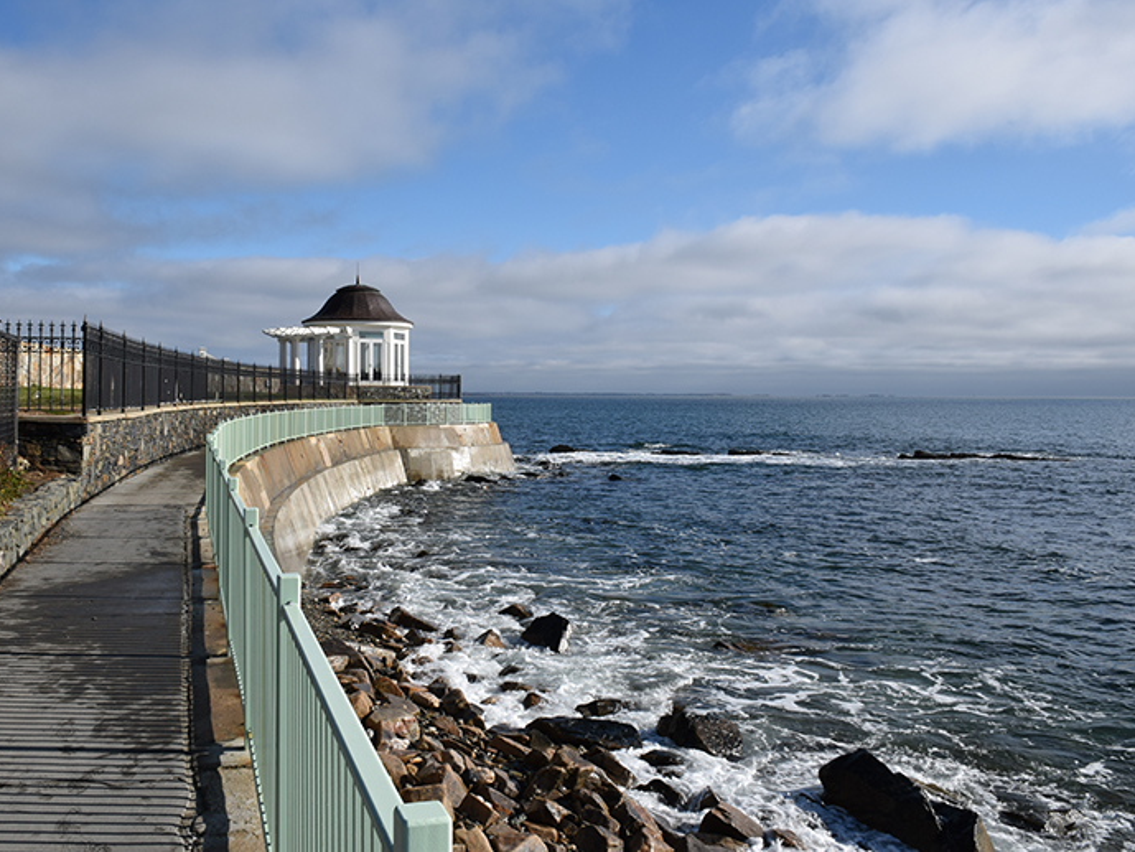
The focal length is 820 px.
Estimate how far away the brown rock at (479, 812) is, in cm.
679.3
